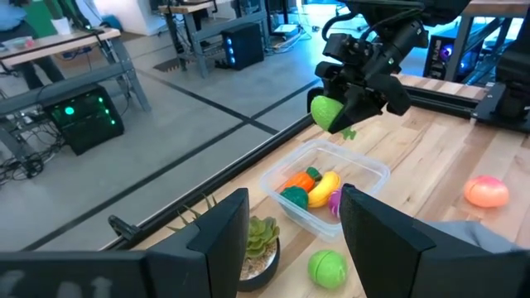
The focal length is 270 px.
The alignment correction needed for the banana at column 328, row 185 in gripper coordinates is 9.7 centimeters right and 16.5 centimeters down.
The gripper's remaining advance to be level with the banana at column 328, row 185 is 33.3 centimeters.
